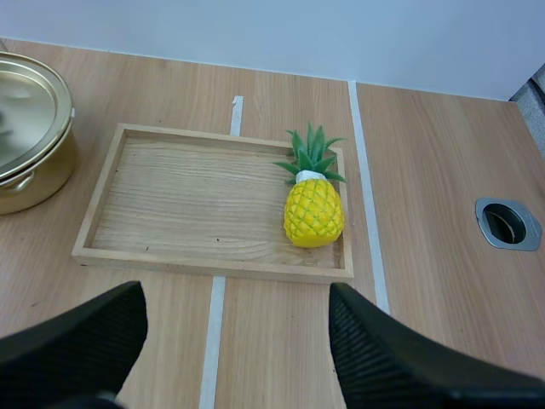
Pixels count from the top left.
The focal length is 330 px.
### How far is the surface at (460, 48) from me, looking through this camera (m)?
0.441 m

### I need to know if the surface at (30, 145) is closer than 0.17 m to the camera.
no

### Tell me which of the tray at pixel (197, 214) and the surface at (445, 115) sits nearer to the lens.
the tray at pixel (197, 214)

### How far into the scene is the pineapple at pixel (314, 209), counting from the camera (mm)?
298 mm

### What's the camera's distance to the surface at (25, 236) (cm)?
31.8 cm

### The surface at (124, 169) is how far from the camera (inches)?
14.1 in

